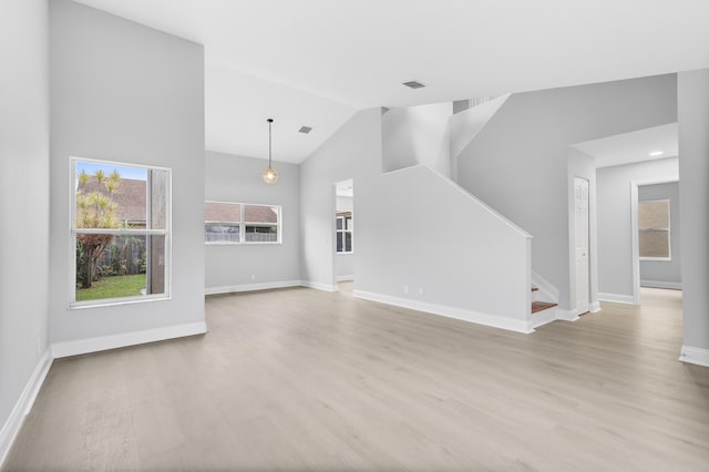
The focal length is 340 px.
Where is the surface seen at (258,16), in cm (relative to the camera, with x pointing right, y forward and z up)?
(-92, 331, 212)

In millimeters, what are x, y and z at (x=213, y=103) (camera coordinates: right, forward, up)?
(-2394, 5832, 2244)

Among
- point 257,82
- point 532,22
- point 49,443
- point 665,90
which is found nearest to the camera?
point 49,443

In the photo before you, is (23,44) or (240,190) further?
(240,190)

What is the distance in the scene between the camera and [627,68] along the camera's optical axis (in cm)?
320

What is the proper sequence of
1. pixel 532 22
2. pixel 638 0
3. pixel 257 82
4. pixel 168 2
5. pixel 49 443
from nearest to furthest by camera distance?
pixel 49 443, pixel 638 0, pixel 532 22, pixel 168 2, pixel 257 82

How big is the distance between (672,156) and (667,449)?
559 centimetres

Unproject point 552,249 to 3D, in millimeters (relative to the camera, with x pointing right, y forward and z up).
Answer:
(2965, 5160, -208)

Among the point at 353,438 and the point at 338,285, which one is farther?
the point at 338,285

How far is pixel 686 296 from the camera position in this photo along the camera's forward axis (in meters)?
3.24

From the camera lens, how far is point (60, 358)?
3.37m

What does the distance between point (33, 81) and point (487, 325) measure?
17.3 feet

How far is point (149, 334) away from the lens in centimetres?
385

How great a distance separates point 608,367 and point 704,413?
0.85 metres

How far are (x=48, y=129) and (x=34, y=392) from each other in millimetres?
2346

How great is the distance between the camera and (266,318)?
5094 mm

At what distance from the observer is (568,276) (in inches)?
195

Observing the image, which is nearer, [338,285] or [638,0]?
[638,0]

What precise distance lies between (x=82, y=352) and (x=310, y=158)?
5837 mm

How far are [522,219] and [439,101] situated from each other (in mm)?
2307

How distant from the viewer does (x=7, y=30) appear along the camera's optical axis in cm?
197

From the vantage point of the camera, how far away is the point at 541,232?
531 cm

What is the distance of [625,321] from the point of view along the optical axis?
4758 mm
